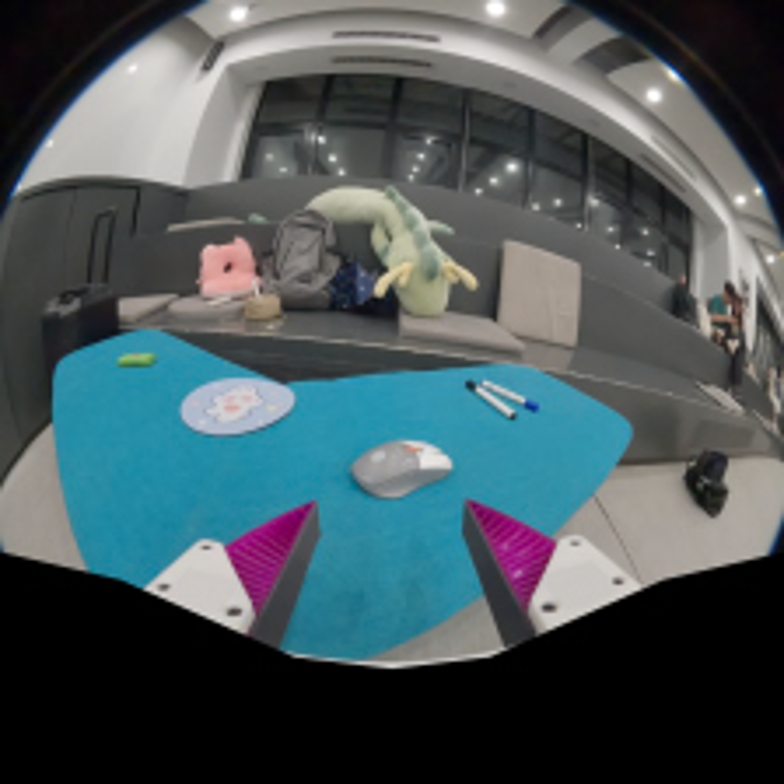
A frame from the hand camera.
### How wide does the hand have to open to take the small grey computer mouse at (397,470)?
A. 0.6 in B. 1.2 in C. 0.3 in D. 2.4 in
D

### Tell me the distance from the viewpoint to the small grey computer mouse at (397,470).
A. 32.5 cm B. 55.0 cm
A

